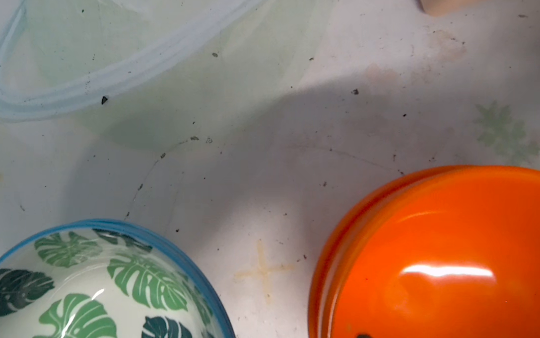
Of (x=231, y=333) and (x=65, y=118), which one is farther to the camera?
(x=65, y=118)

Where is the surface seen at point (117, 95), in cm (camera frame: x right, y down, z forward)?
(-9.4, -4.2, 19.0)

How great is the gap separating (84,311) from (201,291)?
85 mm

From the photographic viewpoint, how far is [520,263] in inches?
6.19

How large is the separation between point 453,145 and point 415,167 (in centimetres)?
2.2

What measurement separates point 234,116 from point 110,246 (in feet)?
0.311

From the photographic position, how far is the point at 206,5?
7.55 inches

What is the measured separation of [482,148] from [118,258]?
0.193 meters

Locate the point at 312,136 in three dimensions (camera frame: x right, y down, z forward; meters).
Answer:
(0.022, -0.017, 0.193)

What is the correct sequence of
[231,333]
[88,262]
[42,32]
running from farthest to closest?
[42,32], [88,262], [231,333]

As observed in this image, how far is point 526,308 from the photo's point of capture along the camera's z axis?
6.36 inches

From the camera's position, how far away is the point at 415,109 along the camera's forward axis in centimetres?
19.5

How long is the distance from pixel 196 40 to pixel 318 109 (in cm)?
8.1

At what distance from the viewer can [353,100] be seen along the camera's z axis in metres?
0.194

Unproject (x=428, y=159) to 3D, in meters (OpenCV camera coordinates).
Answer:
(0.080, -0.005, 0.195)

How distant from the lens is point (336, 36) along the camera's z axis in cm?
19.4

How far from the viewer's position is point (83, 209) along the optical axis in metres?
0.188

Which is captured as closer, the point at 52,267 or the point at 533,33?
the point at 52,267

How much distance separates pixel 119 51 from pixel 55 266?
0.121m

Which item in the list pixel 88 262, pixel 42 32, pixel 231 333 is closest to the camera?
pixel 231 333

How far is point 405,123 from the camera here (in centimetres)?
19.5

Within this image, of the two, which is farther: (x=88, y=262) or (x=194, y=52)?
(x=194, y=52)

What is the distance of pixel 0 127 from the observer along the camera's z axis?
187mm
